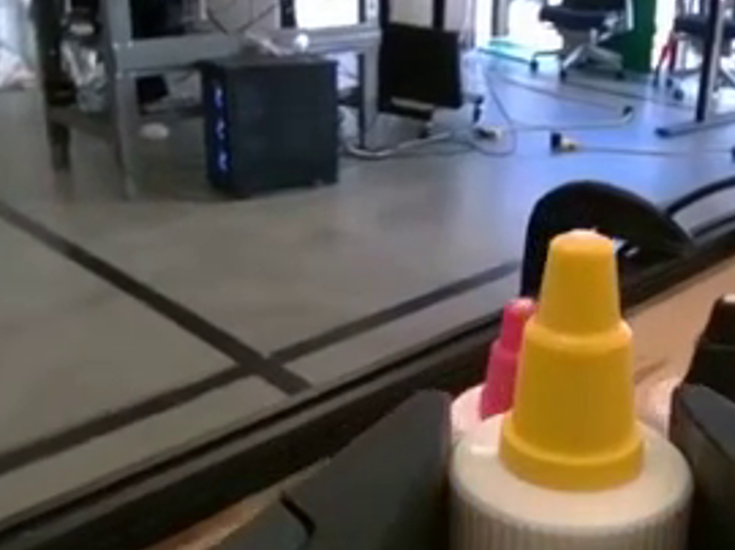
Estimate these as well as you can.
Would you need to subtract from the yellow nozzle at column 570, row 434's x-coordinate to reach the centre's x?
Options: yes | no
=> yes
Starting from the middle of the photo, should the arm slide right or left to touch the yellow nozzle?
Options: left | right
=> right
